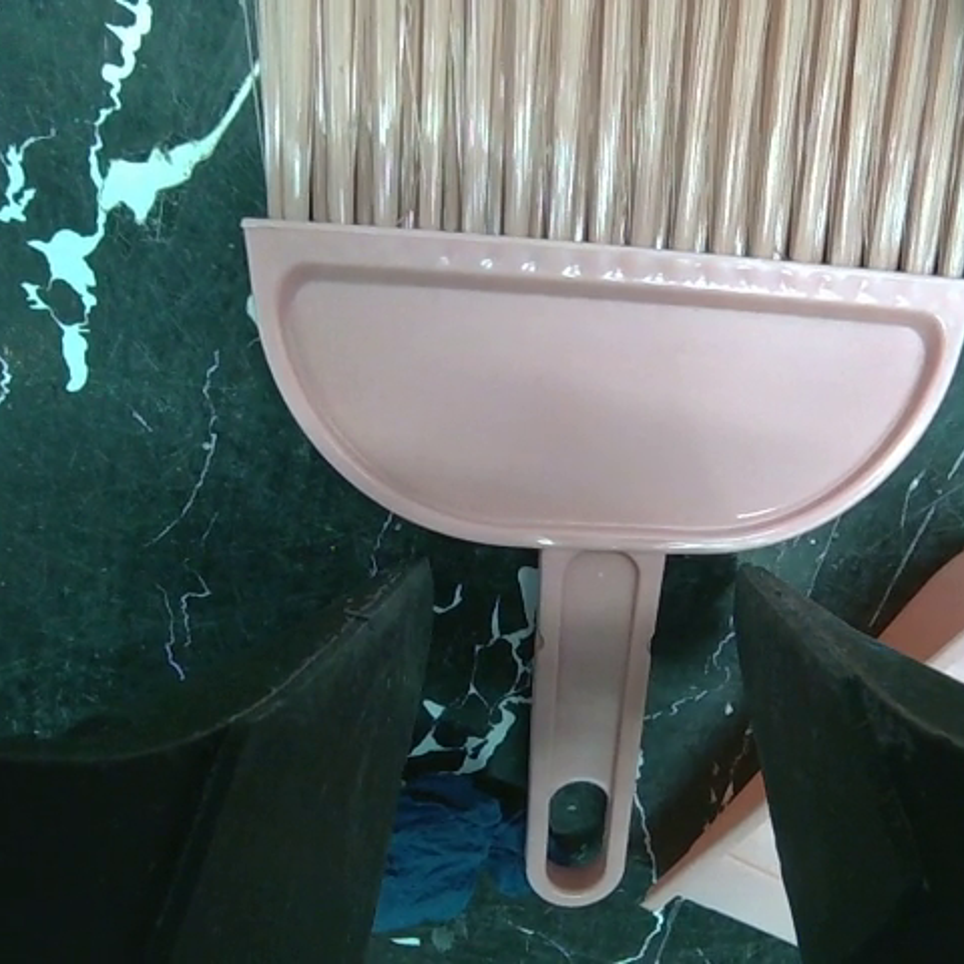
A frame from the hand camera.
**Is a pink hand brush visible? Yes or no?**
Yes.

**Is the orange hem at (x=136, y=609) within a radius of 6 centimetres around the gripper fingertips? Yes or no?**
Not found.

